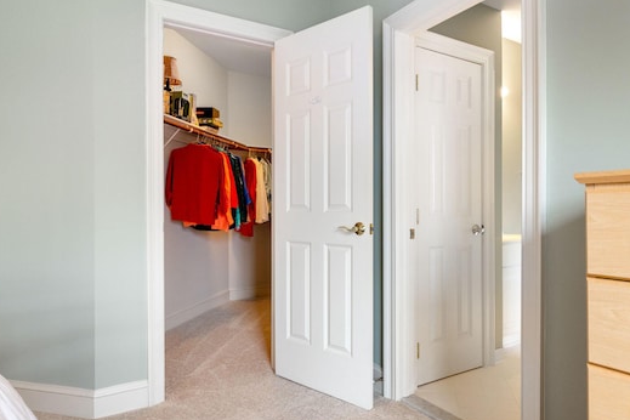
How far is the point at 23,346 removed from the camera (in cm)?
216

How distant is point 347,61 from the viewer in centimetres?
226

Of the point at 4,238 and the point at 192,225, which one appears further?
the point at 192,225

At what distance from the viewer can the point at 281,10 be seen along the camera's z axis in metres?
2.71

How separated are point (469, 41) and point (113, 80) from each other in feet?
7.56

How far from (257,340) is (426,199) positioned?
184 cm

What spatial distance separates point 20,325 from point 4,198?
0.68m

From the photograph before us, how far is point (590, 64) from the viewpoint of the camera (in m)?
1.46

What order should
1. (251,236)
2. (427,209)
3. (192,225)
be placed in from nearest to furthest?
(427,209), (192,225), (251,236)

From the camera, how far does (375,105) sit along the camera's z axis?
99.5 inches

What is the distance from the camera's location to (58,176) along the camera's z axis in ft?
7.06

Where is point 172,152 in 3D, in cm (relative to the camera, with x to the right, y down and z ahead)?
(-121, -49, 349)

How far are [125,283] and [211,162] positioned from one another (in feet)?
4.76

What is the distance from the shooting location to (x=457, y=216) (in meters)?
2.73

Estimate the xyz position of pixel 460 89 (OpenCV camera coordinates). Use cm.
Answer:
(97, -80, 274)

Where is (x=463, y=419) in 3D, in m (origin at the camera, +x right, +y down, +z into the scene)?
(0.77, 1.09, 2.14)

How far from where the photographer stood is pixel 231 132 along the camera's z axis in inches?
198

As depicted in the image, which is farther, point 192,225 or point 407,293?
point 192,225

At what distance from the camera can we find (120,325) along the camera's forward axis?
2.21 metres

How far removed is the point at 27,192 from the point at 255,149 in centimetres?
292

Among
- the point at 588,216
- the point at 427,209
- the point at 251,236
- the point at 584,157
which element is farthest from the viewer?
the point at 251,236

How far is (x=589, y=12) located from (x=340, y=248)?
1490 mm

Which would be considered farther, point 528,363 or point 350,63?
point 350,63
